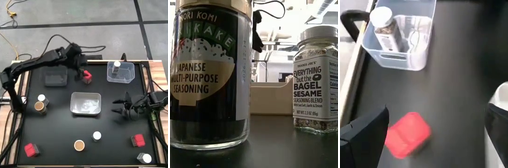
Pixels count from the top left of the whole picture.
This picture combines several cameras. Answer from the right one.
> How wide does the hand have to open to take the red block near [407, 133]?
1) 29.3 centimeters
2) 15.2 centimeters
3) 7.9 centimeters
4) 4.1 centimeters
3
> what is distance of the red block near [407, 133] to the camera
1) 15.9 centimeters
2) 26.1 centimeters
2
